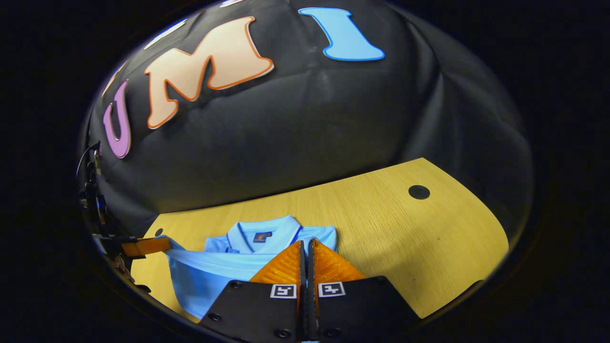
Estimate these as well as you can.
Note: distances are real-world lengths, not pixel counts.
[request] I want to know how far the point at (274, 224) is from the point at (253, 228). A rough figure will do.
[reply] 5 centimetres
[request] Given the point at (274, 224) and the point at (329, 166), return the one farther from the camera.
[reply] the point at (329, 166)
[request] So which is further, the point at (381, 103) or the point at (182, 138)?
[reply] the point at (381, 103)
